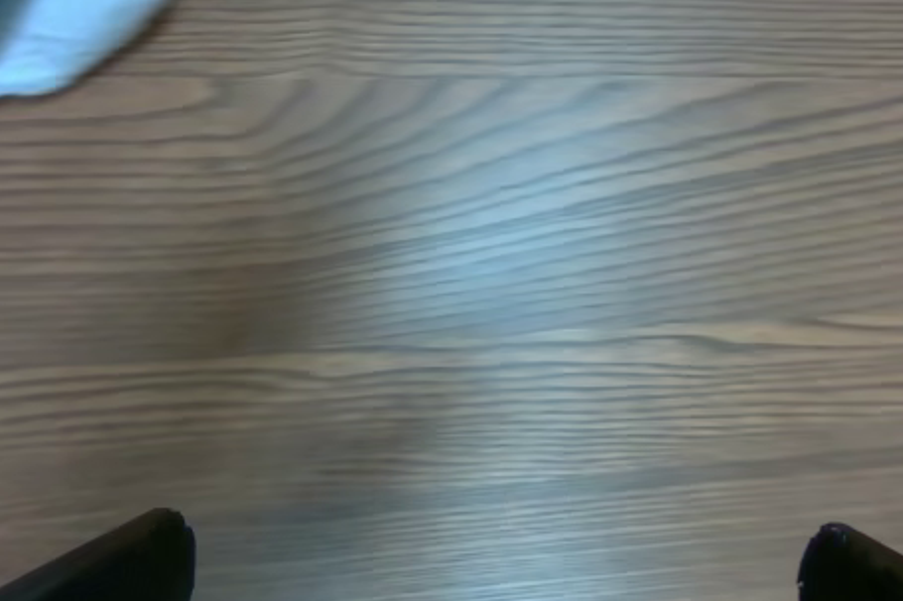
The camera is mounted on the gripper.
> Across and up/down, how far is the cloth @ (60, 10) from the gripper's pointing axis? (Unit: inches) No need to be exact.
6 in left and 3 in up.
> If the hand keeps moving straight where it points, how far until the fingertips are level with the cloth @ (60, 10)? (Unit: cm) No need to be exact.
19 cm.
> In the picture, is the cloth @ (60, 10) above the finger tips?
Yes.
